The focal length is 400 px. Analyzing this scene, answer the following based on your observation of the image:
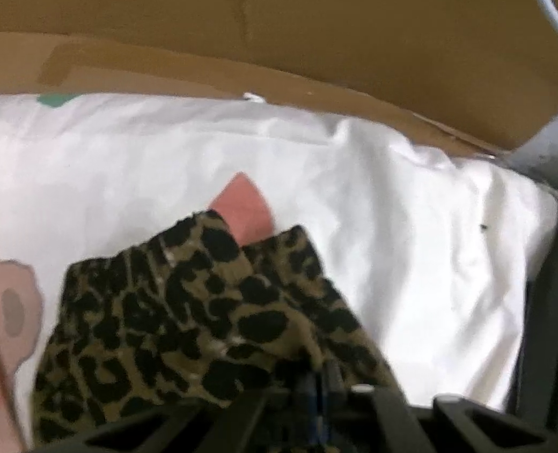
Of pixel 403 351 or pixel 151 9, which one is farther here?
pixel 151 9

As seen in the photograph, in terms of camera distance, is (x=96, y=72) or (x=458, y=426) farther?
(x=96, y=72)

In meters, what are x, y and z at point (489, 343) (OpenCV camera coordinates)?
(0.135, 0.072, 0.226)

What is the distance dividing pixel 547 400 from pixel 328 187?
8.05 inches

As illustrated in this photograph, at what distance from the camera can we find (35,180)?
253 mm

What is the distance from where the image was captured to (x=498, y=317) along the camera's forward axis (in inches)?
8.97

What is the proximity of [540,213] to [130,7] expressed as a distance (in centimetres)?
36.1

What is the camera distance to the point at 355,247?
0.239 meters

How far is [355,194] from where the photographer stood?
0.811 ft

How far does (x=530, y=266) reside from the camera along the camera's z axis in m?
0.239

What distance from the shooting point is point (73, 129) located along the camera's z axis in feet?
0.875

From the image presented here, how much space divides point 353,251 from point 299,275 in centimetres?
4.2

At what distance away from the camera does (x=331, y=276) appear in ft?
0.767

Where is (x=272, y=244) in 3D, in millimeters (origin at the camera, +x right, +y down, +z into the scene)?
(-3, 10, 225)

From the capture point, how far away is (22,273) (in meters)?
0.232

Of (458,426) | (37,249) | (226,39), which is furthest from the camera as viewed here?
(226,39)

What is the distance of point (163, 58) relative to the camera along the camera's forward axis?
1.014 ft

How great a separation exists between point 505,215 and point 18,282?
0.332 meters

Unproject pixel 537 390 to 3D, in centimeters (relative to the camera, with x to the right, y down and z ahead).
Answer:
(17.1, 10.4, 21.0)

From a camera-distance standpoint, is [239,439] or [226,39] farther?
[226,39]

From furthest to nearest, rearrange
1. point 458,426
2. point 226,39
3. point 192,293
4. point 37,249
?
point 226,39, point 37,249, point 192,293, point 458,426

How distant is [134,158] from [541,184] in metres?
0.292

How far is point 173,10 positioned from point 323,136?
0.171m
